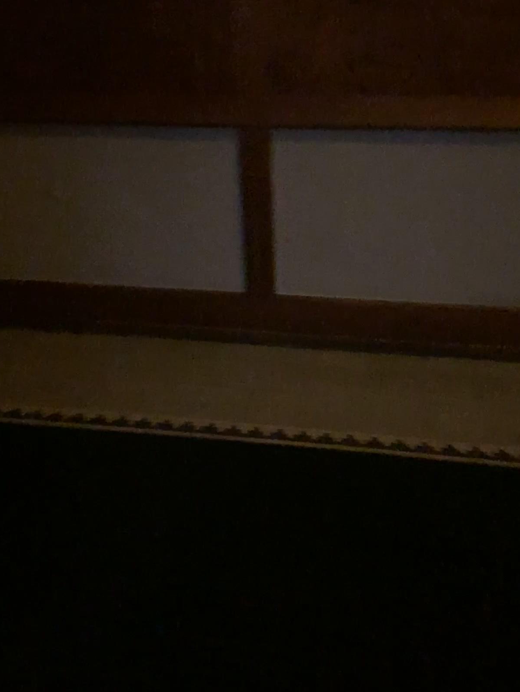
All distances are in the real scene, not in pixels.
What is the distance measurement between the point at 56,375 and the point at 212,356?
0.60 m

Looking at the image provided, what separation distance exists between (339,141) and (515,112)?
1.90 ft

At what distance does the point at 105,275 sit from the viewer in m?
2.87

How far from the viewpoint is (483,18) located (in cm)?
209

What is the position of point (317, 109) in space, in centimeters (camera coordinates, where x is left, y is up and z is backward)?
(-19, 80, -233)

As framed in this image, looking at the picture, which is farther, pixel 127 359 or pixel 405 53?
pixel 127 359

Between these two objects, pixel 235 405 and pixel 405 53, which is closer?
pixel 405 53

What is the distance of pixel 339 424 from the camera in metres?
2.36

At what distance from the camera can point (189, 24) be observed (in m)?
2.27

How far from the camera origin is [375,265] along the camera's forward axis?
261cm

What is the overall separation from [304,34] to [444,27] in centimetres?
44

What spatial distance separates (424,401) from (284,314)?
0.66 meters

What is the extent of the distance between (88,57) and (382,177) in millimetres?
1096

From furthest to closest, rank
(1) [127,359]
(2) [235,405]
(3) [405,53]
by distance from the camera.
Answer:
(1) [127,359]
(2) [235,405]
(3) [405,53]

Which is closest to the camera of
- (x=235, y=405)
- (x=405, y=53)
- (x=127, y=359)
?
(x=405, y=53)

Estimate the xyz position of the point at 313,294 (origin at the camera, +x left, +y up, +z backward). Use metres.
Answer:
(-0.21, 0.20, -2.72)

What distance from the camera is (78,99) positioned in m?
2.48

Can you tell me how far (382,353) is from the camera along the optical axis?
8.98 ft

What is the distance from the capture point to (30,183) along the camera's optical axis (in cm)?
272

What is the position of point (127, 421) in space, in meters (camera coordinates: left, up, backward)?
(0.46, -0.26, -2.42)

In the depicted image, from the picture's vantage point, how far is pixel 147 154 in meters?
2.57

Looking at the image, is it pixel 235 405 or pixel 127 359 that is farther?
pixel 127 359

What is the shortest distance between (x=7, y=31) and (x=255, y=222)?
108cm
